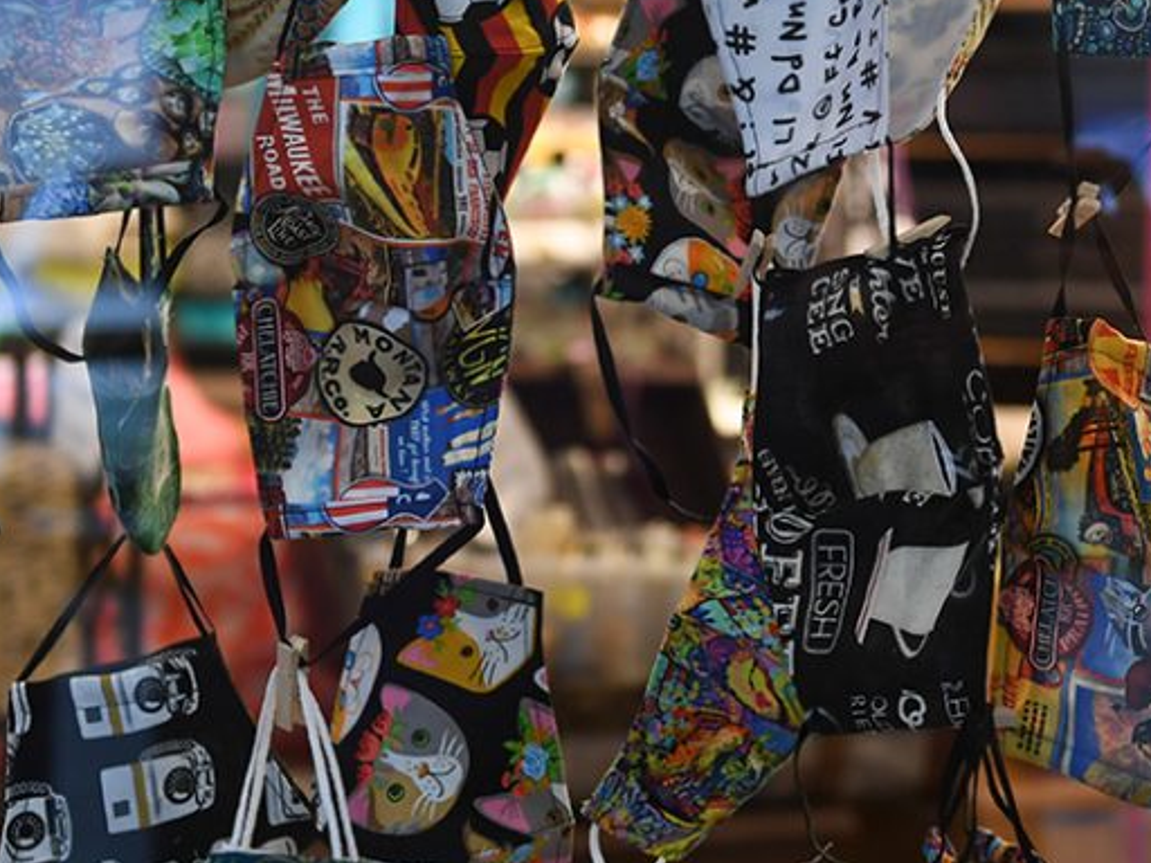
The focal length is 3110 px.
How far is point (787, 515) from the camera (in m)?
1.25
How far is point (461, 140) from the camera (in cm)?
123.1
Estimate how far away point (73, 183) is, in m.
1.25
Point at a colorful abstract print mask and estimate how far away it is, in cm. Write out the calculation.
Position in the image: (372, 295)
Edges: (363, 48), (376, 524)
Span in pixels = sqrt((376 - 363)^2 + (524 - 48)^2) = 476 px
Physical span ≈ 18.9 cm
Distance from the camera = focal length * physical span / span in pixels = 3110 * 18.9 / 476 = 123.5 cm
